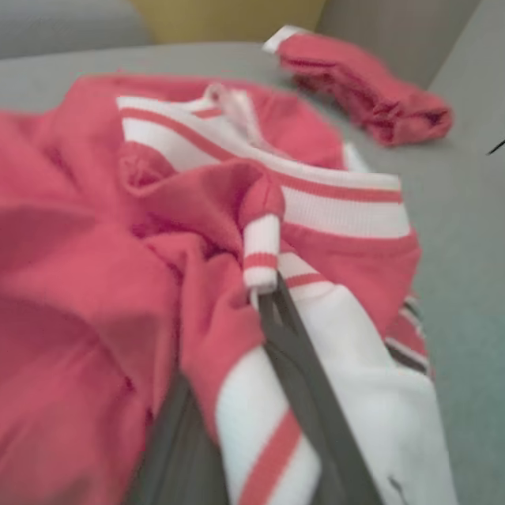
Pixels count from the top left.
Depth reading at the red fabric @ (402, 114)? Report lengths in centimetres. Roughly is fine.
34
how long the red fabric @ (402, 114) in real life
Report lengths in centimetres. Roughly is fine.
17
